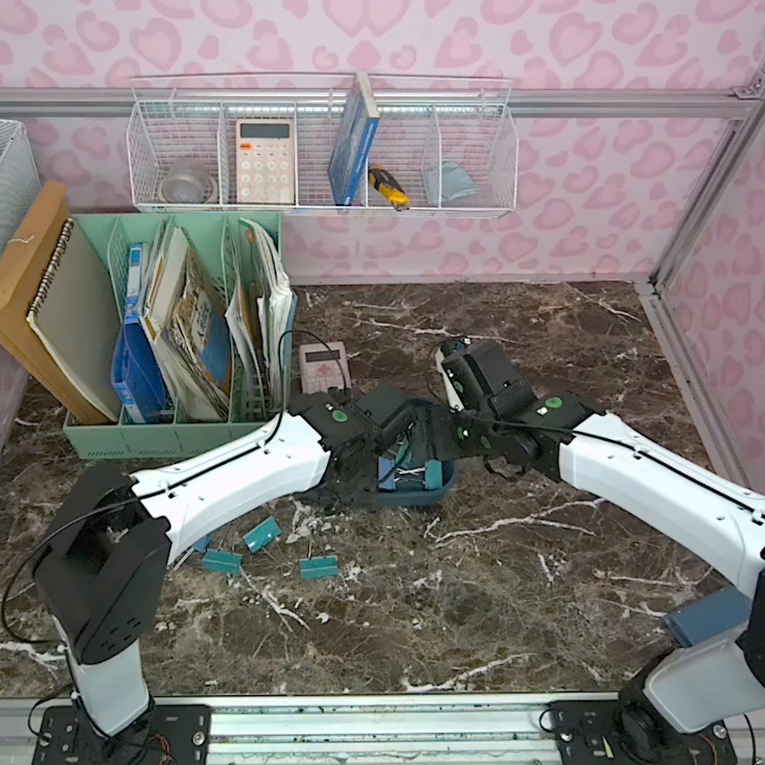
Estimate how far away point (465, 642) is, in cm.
82.3
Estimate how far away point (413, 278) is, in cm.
123.8
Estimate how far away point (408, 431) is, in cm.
70.5
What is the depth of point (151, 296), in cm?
86.0
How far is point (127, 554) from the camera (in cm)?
44.9
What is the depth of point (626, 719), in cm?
66.6
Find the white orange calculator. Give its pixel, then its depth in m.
(265, 148), 0.955 m
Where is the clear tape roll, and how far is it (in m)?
(178, 185), 0.978 m
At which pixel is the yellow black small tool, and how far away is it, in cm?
(394, 194), 94.1 cm
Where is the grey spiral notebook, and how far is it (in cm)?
(78, 324), 86.6 cm
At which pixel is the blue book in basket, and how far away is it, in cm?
(359, 122), 86.9 cm
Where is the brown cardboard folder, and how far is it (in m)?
(3, 308), 0.750 m
